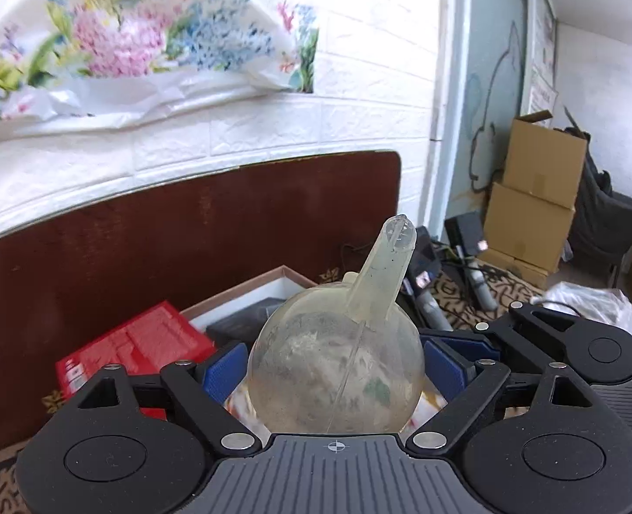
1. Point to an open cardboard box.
(277,279)
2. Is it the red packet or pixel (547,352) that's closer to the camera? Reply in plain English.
Pixel (547,352) sits closer.
